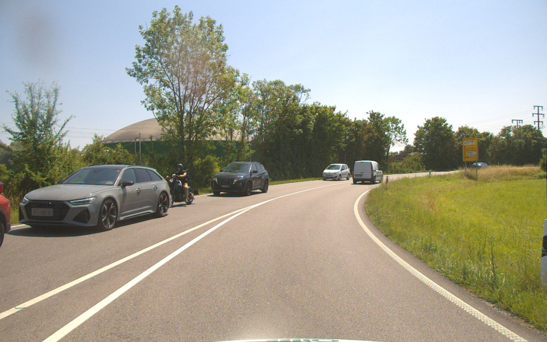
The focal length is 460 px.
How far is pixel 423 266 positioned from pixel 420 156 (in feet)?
238

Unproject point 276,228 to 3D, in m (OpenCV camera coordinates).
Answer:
(-0.04, 1.39, 11.19)

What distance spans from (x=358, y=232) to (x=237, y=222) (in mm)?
3369

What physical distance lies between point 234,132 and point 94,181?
2286 centimetres

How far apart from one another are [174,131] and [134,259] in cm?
2101

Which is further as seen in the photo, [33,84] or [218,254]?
[33,84]

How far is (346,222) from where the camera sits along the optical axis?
41.3ft

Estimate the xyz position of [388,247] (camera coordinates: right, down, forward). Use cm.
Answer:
(210, 143, 872)

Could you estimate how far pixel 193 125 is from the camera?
2750cm

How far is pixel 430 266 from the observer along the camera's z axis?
7.11 meters

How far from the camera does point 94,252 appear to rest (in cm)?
807

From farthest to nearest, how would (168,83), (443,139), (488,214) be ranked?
(443,139), (168,83), (488,214)

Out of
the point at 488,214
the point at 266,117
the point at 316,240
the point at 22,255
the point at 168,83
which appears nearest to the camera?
the point at 22,255

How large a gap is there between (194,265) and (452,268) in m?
3.84

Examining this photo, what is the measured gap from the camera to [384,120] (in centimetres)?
6673

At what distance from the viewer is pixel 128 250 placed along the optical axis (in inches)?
321

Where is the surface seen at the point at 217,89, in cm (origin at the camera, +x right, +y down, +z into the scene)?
(-373, -466, 2853)

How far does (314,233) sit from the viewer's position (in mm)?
10519

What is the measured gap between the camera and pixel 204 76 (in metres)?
30.1

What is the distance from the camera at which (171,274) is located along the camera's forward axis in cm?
658

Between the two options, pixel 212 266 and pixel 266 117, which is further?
pixel 266 117

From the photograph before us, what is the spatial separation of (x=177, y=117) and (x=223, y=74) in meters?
4.23

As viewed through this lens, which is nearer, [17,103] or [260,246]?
[260,246]
